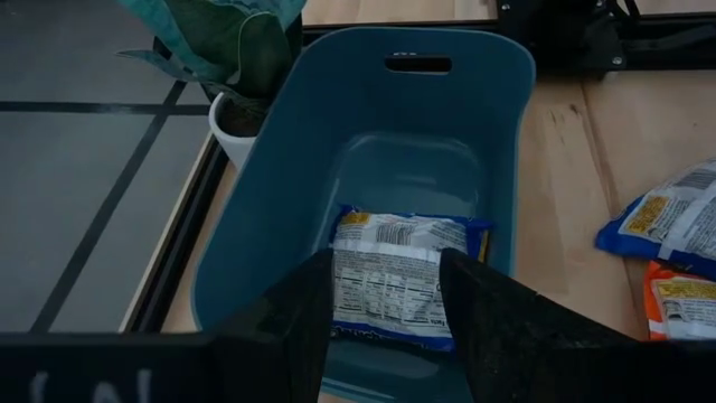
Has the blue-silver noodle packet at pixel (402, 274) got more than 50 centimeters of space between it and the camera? No.
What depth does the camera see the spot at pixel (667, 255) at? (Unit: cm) 26.9 centimeters.
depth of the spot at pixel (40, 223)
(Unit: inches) 55.0 inches.
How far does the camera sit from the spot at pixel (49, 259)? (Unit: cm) 130.4 centimeters.
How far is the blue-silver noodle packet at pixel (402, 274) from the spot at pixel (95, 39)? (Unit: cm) 258.7 centimeters.
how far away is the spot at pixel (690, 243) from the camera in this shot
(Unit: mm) 255 millimeters.
